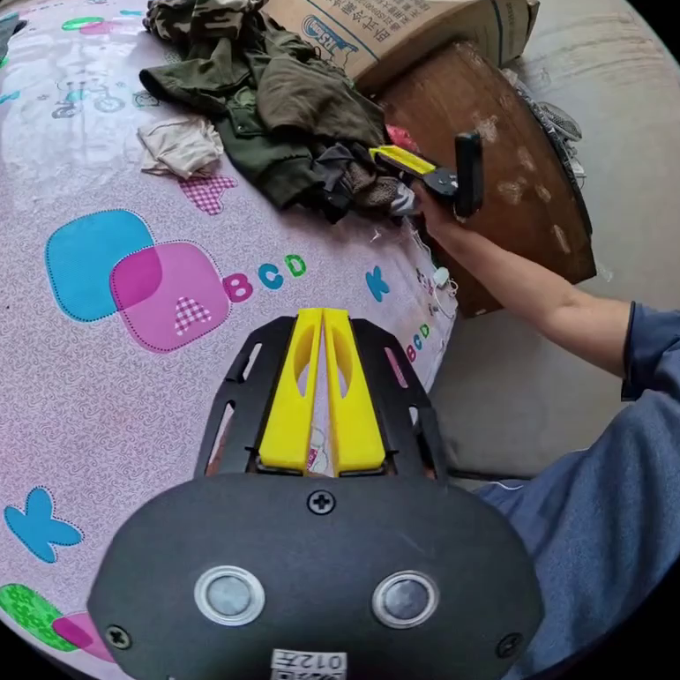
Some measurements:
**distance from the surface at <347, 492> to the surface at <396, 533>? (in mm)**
15 mm

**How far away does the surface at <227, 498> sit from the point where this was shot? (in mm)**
48 mm

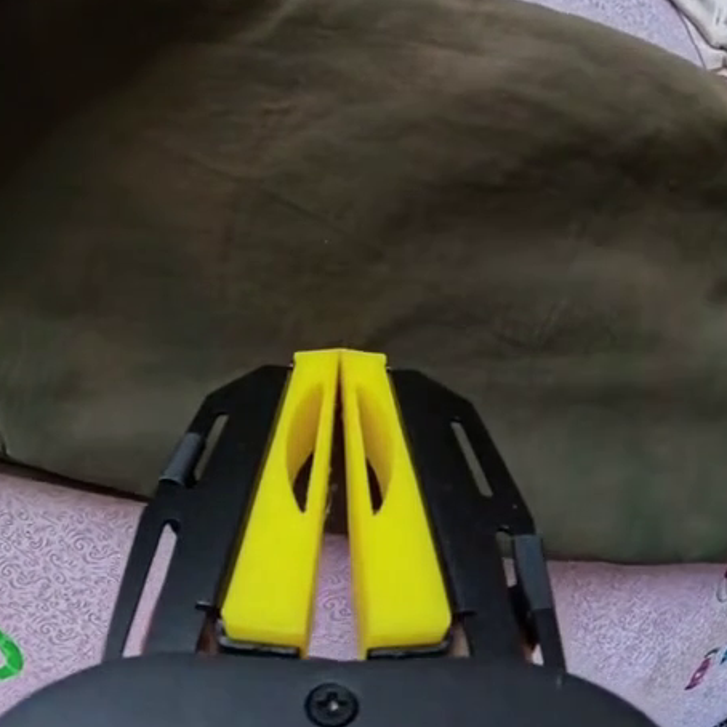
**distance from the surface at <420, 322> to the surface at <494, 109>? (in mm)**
104 mm

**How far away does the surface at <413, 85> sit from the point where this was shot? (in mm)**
178 mm

